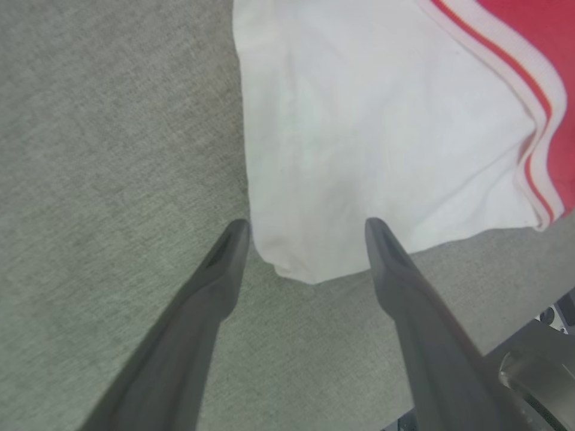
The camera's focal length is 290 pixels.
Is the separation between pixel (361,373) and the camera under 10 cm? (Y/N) N
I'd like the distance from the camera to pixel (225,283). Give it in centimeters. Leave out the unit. 8.3
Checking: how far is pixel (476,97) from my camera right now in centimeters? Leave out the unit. 11.4
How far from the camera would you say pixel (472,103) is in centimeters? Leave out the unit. 11.4
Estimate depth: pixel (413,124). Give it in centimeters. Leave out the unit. 11.5
